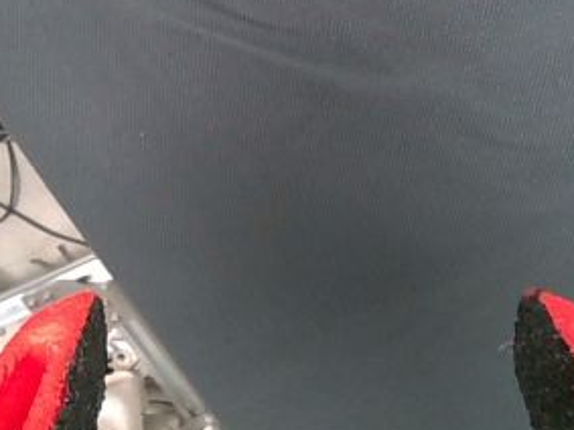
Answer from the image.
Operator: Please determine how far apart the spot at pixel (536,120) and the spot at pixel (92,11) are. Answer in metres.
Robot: It's about 0.132 m.
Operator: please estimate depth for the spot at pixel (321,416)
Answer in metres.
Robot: Its depth is about 0.283 m.
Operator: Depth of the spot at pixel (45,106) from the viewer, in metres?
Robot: I'd estimate 0.233 m.
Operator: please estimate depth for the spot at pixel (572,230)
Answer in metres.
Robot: Looks like 0.244 m.
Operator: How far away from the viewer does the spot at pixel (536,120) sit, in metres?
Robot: Looks like 0.228 m.
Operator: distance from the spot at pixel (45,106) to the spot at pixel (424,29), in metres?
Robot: Somewhere around 0.114 m.
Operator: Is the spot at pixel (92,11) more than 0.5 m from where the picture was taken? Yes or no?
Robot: no
